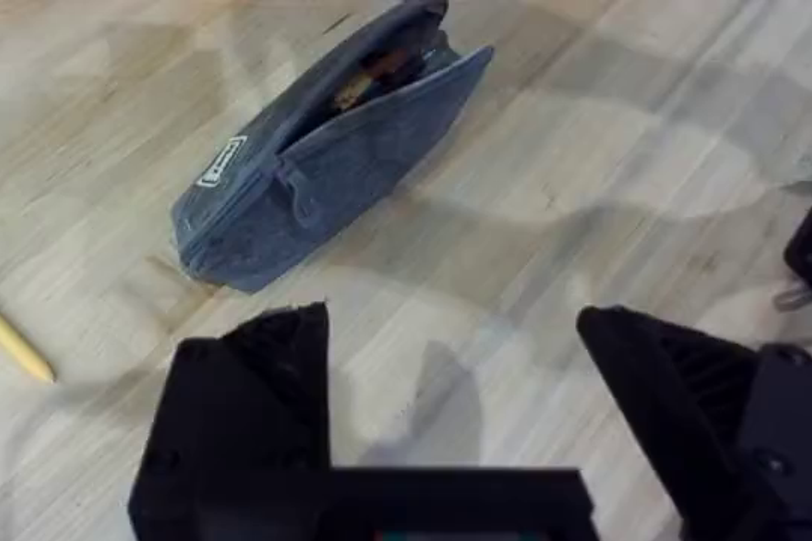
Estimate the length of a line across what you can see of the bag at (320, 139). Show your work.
Physical span ≈ 8.9 cm
Endpoints: (281, 95), (375, 201)
Span in pixels = √((375 − 281)² + (201 − 95)²) = 142 px
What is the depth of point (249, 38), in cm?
39.7
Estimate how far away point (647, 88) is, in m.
0.463
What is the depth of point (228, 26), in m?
0.396
